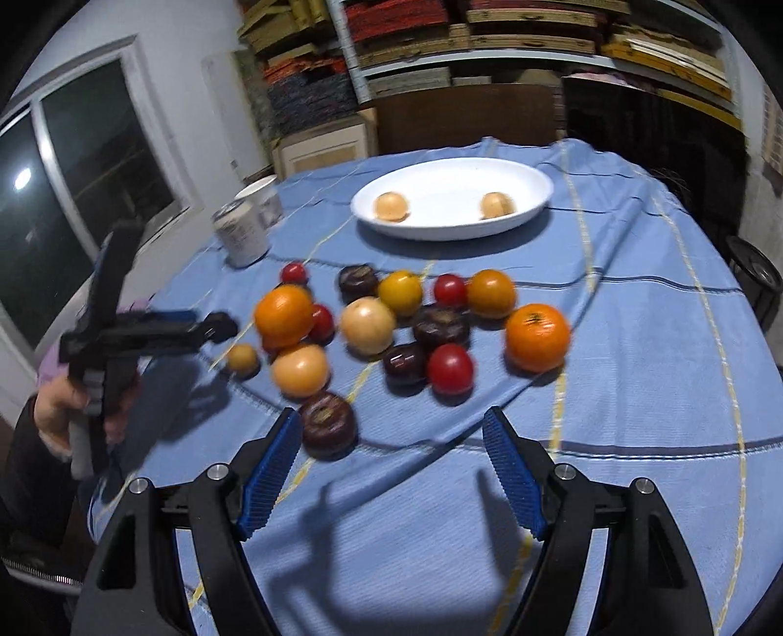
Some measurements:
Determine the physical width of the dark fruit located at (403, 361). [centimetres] About 3 centimetres across.
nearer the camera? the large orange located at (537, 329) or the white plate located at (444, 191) The large orange is closer to the camera.
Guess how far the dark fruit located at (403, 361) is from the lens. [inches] It's roughly 7 inches from the lens.
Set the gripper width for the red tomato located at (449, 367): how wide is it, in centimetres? Maybe 3 centimetres.
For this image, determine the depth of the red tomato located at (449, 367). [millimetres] About 173 millimetres from the camera.
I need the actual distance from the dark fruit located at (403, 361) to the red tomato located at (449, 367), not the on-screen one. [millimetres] Best guess: 29 millimetres.
